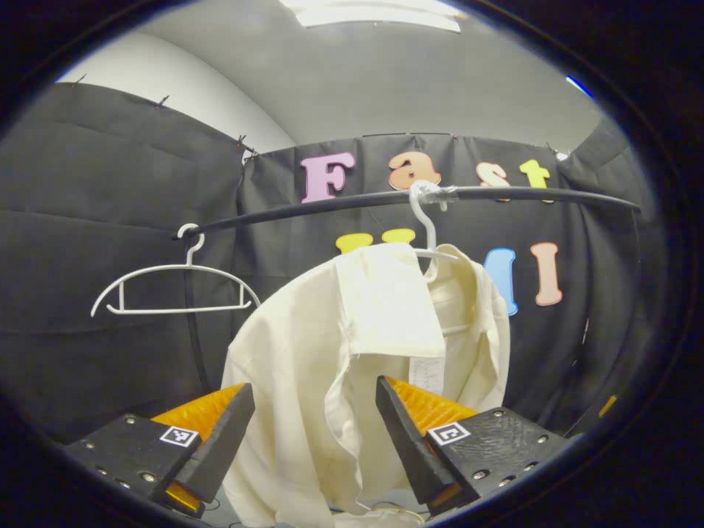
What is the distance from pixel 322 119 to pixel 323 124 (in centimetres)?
8.0

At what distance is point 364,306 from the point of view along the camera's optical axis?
0.162 meters

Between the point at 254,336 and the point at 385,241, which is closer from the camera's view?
the point at 254,336

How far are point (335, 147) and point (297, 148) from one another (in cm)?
22.4

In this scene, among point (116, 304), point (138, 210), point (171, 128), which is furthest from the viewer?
point (171, 128)

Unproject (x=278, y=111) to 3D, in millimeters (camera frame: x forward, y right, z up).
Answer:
(1790, -653, 1758)

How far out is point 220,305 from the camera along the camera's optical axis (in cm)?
89.3

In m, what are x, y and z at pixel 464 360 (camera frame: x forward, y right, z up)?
(0.268, 0.159, -0.145)

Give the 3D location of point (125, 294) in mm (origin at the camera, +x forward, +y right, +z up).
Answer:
(483, -719, -113)

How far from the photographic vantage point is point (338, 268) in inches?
7.20

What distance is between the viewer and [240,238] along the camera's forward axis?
3.244 feet

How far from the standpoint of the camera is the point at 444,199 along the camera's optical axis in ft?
0.835

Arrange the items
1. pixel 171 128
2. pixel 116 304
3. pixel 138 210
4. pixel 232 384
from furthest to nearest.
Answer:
1. pixel 171 128
2. pixel 138 210
3. pixel 116 304
4. pixel 232 384

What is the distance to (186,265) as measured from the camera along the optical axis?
370mm

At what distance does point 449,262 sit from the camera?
10.93 inches

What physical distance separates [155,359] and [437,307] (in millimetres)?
894

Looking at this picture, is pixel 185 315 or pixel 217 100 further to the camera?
pixel 217 100

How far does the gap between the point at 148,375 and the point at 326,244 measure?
3.067ft

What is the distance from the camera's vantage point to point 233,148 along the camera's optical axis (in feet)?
3.575

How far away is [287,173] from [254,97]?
1408 millimetres

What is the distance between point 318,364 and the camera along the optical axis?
17.3 cm

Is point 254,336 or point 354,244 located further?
point 354,244

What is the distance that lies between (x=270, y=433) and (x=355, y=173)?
3.698 feet
